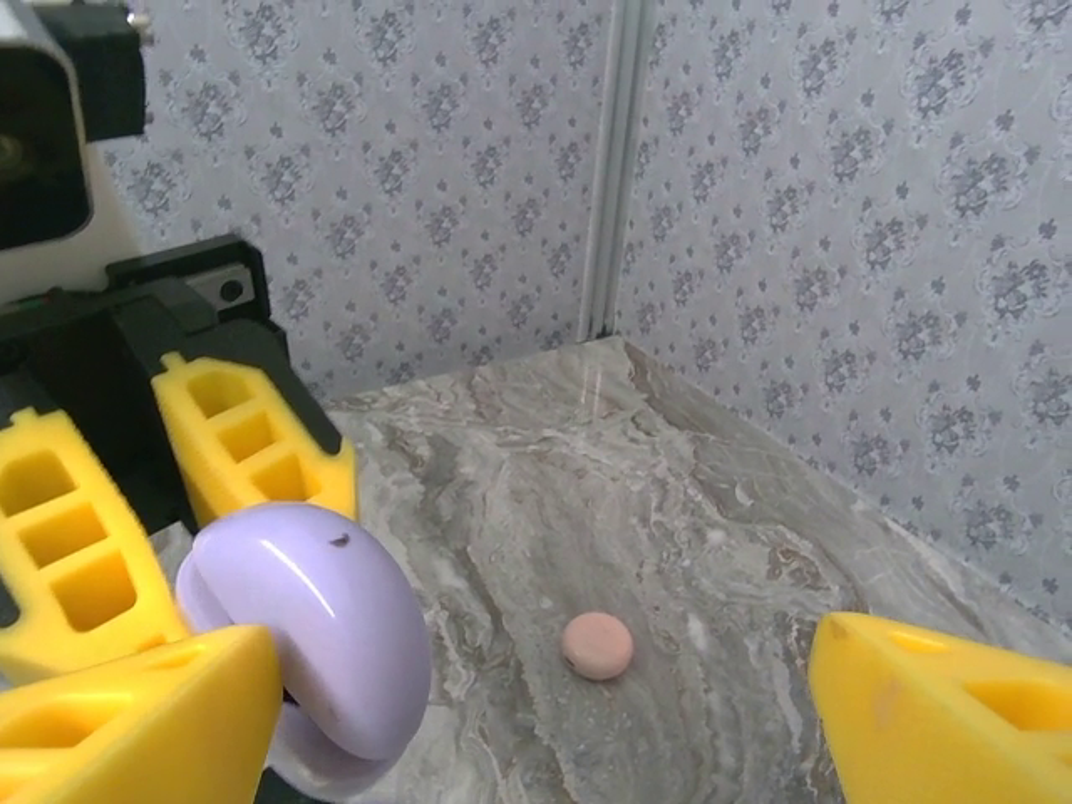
Is a small leftward camera yaw a good way to centre the case lid?
Yes
Suppose the pale pink disc and the case lid were aligned directly in front of the lens, one behind the other. Which would hide the other, the pale pink disc or the case lid?
The case lid
If the pale pink disc were nudged slightly to the right in the image, would the gap between it and the case lid in the photo shrink?
No
Suppose the case lid were placed in the pale pink disc's spot. Would it appear smaller in the camera image than it does now?
Yes
